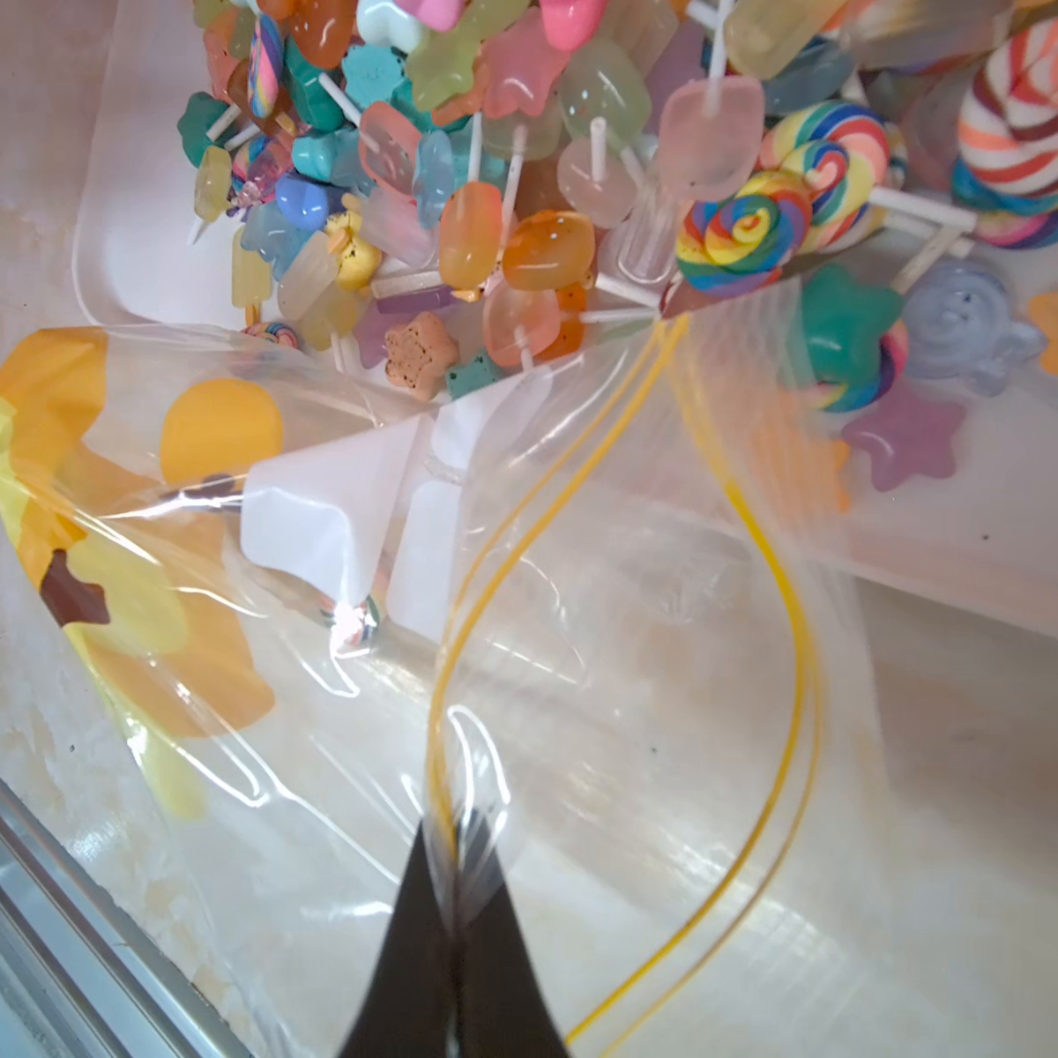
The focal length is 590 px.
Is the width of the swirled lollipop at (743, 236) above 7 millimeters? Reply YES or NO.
YES
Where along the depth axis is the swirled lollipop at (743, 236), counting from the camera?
12.2 centimeters or so.
